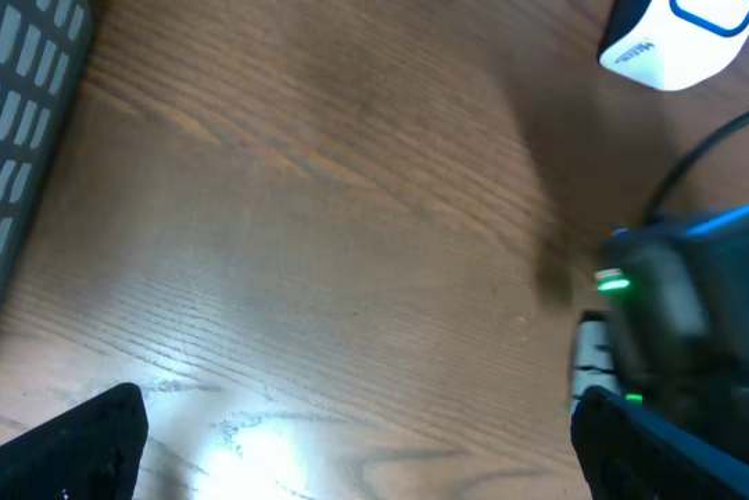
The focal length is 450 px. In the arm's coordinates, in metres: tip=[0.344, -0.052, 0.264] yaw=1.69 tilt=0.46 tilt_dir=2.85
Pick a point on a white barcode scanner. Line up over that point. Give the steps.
White barcode scanner: pixel (673, 39)
Going straight down, the gripper lands at: (287, 278)
Offset right in the picture: about 0.296 m
Offset up in the picture: about 0.193 m
Picture right, in the arm's axes = (cos(yaw), sin(yaw)) = (cos(1.69), sin(1.69)) = (-0.119, 0.993)
Picture up, in the arm's axes = (-sin(yaw), cos(yaw)) = (-0.993, -0.119)
Move = offset right * picture right + offset up * picture up = 0.296 * (-0.119, 0.993) + 0.193 * (-0.993, -0.119) = (-0.227, 0.271) m
New position = tip + move = (0.344, -0.052) + (-0.227, 0.271) = (0.117, 0.219) m
Length of the move = sqrt((-0.227)^2 + 0.271^2) = 0.354 m
Lined up before moving (within 0.02 m)? 0.354 >= 0.02, so no
